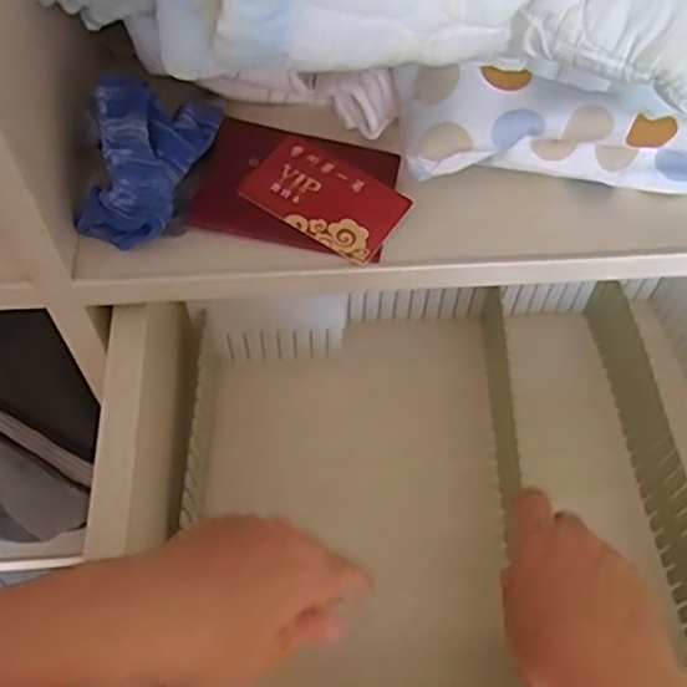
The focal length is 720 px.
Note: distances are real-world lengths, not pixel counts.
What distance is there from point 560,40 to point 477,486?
0.335m

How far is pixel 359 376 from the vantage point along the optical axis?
1.918 feet

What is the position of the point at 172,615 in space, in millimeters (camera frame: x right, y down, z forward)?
(-63, 101, 267)

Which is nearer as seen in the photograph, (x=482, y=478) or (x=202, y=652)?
(x=202, y=652)

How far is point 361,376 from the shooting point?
58.5cm

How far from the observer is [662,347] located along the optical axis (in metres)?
0.605

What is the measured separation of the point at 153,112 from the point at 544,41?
0.679 feet

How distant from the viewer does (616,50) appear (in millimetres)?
264

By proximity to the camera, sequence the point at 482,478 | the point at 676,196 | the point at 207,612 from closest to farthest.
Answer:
1. the point at 207,612
2. the point at 676,196
3. the point at 482,478

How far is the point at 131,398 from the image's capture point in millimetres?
385

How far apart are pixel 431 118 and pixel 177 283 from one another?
159mm

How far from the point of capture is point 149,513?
0.388m

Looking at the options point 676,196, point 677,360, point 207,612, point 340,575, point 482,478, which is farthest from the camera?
point 677,360

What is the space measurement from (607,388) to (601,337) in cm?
4.3

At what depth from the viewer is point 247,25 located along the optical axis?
0.254 meters

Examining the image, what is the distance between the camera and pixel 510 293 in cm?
59.2

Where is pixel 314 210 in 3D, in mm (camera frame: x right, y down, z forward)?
(-16, -73, 400)

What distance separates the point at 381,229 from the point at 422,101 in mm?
70

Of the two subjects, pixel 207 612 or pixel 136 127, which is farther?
pixel 136 127

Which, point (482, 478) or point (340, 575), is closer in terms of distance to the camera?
point (340, 575)

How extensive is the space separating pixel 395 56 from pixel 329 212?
0.420 feet

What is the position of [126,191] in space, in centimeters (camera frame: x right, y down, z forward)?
(-11.0, -7.7, 36.3)

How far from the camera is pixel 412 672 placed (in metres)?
0.467
